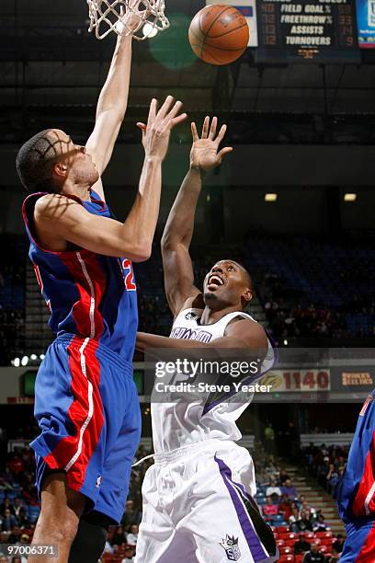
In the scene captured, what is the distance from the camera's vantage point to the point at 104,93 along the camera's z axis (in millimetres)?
3320

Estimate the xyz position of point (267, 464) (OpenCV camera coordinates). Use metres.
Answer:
(1.33, 3.02, 12.49)

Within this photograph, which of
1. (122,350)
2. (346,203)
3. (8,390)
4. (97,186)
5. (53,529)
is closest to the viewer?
(53,529)

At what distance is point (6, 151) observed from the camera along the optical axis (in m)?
14.9

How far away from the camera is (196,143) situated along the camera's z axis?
412cm

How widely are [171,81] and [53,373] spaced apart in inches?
597

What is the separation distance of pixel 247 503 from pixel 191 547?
312mm

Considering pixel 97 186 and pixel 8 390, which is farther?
pixel 8 390

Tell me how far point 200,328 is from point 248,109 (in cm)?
1431

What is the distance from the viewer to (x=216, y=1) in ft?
31.7

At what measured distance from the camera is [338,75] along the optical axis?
1602 cm

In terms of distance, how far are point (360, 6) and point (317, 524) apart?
7.05 meters

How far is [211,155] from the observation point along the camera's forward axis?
407 centimetres

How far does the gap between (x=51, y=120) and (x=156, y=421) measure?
11404mm

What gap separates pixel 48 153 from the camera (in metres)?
2.65

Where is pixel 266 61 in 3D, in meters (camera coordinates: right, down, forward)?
(1.06, -2.96, 10.16)

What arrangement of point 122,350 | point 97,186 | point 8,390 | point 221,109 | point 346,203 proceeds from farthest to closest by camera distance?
1. point 346,203
2. point 221,109
3. point 8,390
4. point 97,186
5. point 122,350

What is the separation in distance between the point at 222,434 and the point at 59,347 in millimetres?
1300

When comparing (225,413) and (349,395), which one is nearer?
(225,413)

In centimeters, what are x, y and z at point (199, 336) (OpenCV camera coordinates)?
(6, 26, 364)

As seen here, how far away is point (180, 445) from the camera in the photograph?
347 centimetres

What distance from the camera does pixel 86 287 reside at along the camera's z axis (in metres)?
2.52
